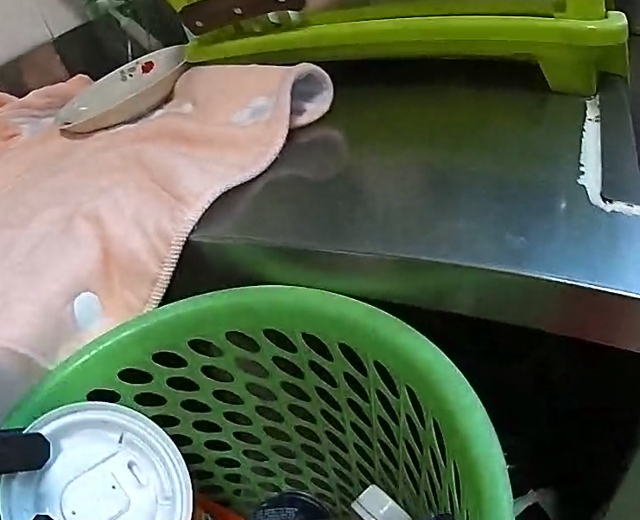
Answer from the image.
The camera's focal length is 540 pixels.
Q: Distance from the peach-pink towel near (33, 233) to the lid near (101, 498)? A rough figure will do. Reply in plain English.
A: Looks like 22 centimeters.
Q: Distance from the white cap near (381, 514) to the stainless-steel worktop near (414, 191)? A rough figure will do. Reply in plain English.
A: Looks like 17 centimeters.
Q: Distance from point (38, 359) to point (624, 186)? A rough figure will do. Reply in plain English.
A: Looks like 34 centimeters.
